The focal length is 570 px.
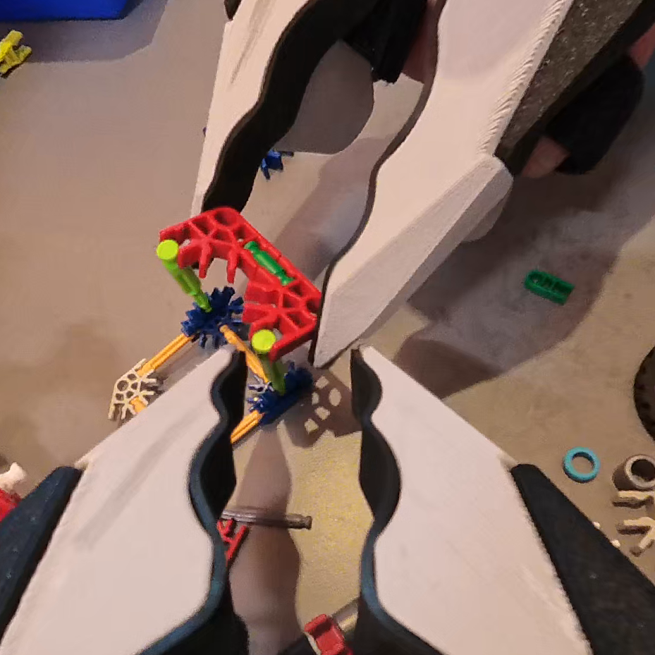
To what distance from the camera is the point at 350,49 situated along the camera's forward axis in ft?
0.58

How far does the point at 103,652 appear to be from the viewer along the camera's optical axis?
5.9 cm

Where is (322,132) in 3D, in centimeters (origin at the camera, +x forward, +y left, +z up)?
(19.1, 0.2, 5.8)

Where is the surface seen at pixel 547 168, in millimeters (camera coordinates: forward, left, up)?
(149, -53, 36)

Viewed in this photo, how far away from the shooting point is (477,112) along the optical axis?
0.415 ft

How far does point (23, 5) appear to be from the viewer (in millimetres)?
294

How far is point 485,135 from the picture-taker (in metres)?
0.12

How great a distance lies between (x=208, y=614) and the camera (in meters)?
0.07

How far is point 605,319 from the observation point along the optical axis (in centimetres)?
18.6

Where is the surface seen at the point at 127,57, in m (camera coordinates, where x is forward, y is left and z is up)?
(0.280, 0.093, 0.120)

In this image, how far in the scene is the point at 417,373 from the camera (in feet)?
0.60

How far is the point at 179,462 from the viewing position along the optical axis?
3.59 inches
